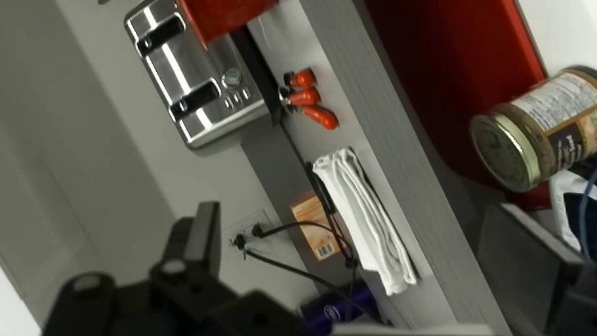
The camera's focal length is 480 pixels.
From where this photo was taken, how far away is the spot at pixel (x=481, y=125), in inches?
Around 17.3 inches

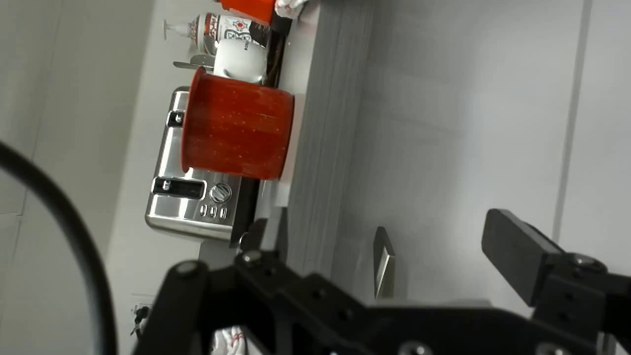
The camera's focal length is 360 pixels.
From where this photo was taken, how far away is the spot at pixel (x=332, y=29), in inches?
Around 9.8 inches

